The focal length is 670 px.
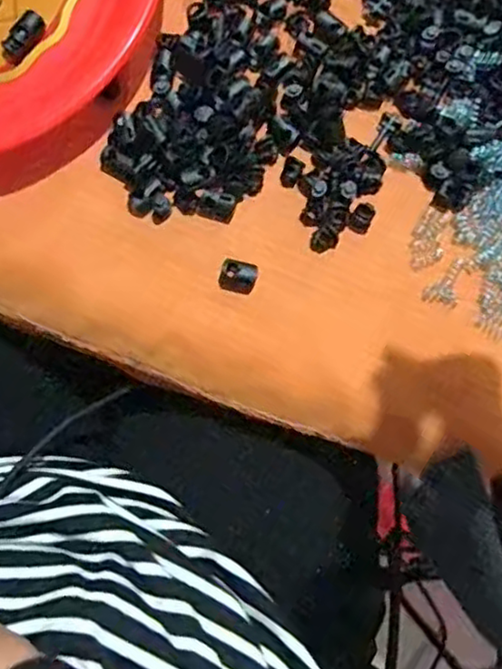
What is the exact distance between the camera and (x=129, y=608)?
325 millimetres

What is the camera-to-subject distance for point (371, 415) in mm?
369

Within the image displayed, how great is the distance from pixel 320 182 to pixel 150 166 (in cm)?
9.7

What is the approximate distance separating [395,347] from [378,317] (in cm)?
1.8

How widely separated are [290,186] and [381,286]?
0.251 ft

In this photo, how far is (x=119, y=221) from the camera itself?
1.237ft

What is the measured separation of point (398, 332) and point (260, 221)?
9.8 cm

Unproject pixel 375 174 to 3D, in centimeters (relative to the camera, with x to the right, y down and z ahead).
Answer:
(7.1, -9.2, 37.9)

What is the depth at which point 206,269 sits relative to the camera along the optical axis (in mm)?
375

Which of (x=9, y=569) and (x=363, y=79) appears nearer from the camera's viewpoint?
(x=9, y=569)

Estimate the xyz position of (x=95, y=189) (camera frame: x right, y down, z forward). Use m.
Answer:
(-0.089, -0.084, 0.379)

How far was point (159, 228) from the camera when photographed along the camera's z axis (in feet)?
1.241

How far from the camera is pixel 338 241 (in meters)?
0.376

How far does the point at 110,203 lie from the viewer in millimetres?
379

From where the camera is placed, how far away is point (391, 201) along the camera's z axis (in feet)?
1.240

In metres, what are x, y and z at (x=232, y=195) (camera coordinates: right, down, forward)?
(-0.010, -0.079, 0.376)

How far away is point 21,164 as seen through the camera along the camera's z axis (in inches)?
14.20

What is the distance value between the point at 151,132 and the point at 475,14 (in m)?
0.200

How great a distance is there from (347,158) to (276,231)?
0.059 m
